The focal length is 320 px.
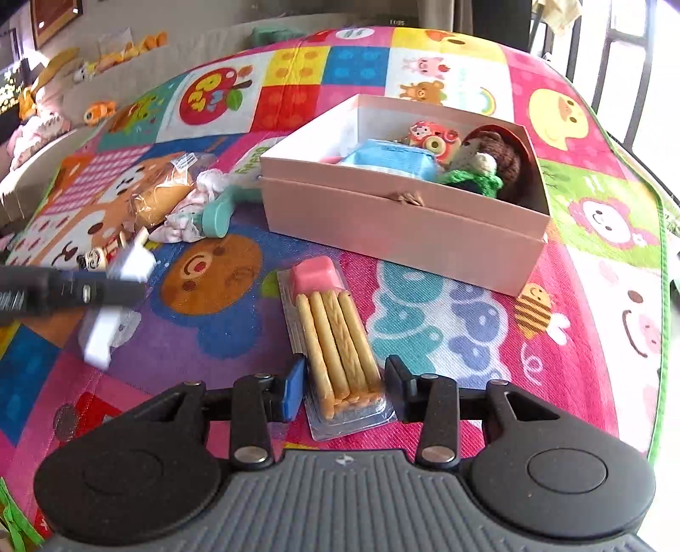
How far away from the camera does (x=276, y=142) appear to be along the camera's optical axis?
391 millimetres

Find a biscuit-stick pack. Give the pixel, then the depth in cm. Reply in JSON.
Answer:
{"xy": [332, 336], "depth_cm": 14.5}

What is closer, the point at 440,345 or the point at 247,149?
the point at 440,345

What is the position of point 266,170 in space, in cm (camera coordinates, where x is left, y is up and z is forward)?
(5.6, 8.3, 21.0)

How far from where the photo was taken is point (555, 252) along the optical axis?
0.776ft

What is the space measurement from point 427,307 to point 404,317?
18mm

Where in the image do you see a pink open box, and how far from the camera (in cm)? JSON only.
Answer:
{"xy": [400, 217], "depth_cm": 19.5}

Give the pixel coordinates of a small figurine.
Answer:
(102, 253)

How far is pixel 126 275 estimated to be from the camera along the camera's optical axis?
14.3cm

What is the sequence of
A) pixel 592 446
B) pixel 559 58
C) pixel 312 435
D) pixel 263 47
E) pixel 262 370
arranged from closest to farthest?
pixel 592 446, pixel 312 435, pixel 262 370, pixel 263 47, pixel 559 58

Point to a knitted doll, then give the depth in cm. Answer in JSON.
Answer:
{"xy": [489, 163], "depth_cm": 18.3}

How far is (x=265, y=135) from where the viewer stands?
412 mm

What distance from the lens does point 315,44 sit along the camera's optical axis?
43.3cm

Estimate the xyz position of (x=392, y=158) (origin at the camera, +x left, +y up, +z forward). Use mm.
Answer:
(-37, 99, 227)

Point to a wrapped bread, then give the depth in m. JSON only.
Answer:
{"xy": [165, 194], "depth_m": 0.243}

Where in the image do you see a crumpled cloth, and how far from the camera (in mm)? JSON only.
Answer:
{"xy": [191, 212], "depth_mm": 244}

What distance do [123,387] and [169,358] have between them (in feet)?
0.13

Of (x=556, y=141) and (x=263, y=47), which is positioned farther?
(x=263, y=47)

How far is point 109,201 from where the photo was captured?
0.32 meters

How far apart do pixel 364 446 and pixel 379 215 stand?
13.8 centimetres

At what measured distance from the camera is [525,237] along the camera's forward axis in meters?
0.17

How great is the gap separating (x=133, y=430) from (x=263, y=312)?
0.15m

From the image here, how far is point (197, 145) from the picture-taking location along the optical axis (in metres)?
0.41
